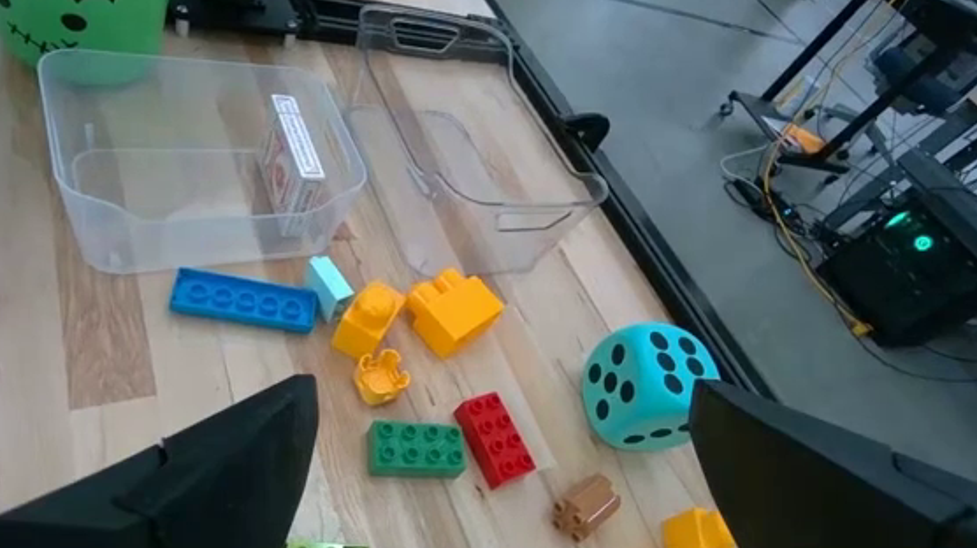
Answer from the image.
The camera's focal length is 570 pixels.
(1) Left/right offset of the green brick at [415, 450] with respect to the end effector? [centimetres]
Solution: 3.6 cm to the left
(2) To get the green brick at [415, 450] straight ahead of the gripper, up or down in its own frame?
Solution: down
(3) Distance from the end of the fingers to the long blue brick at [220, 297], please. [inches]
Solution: 13.4 in
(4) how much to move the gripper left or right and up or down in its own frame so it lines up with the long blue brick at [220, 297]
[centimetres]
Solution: 17.5 cm to the left, then 8.2 cm down
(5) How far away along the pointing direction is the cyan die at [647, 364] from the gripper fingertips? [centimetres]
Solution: 29.5 cm
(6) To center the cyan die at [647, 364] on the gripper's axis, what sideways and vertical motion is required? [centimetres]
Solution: 13.7 cm to the right, then 14.1 cm down
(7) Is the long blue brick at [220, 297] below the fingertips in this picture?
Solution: no
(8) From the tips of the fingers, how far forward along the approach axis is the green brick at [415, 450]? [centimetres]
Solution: 23.0 cm
